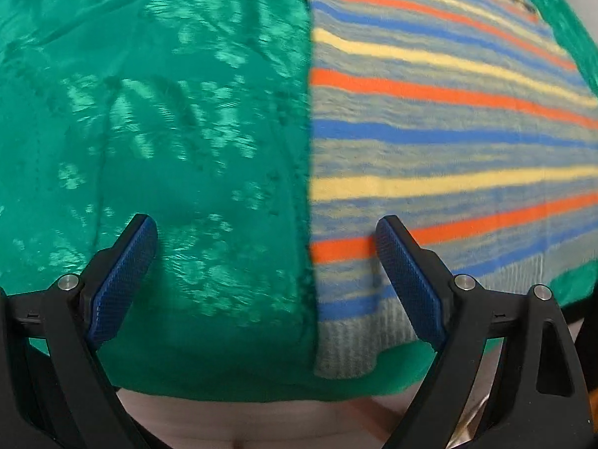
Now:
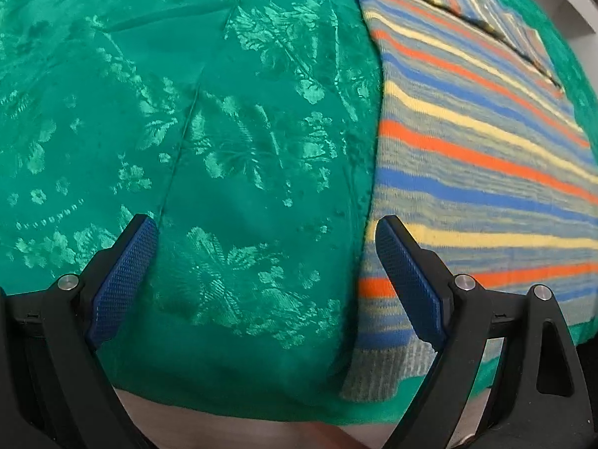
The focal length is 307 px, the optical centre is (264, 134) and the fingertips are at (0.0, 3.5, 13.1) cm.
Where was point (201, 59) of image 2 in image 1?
[122, 49]
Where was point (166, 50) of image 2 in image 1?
[90, 49]
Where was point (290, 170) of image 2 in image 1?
[215, 139]
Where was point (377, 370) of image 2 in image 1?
[344, 343]
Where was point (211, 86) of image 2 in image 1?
[132, 72]
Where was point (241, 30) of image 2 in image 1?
[159, 11]
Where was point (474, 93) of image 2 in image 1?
[428, 26]
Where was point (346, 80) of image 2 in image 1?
[273, 37]
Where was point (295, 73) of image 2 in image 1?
[217, 42]
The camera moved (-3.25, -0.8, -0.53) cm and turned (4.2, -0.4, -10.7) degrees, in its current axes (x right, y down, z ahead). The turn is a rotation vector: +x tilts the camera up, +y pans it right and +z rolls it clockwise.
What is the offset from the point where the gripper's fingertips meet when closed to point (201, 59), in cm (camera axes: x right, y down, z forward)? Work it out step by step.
Same point in image 1: (122, 49)
Lens distortion: too large to triangulate
Depth by eye ≈ 15.5 cm
Right of the camera ≈ -3.3 cm
Down from the camera ≈ -3.9 cm
Offset = (right, down, depth) - fingertips = (-3.3, -3.9, 15.5) - (0.0, 3.5, 13.1) = (-3.3, -7.4, 2.4) cm
Between the fingers? no
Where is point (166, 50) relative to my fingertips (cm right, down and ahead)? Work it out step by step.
Same point in image 1: (90, 49)
Lens distortion: too large to triangulate
Depth by eye ≈ 15.3 cm
Right of the camera ≈ -5.2 cm
Down from the camera ≈ -4.4 cm
Offset = (right, down, depth) - fingertips = (-5.2, -4.4, 15.3) - (0.0, 3.5, 13.1) = (-5.2, -7.9, 2.2) cm
Between the fingers? no
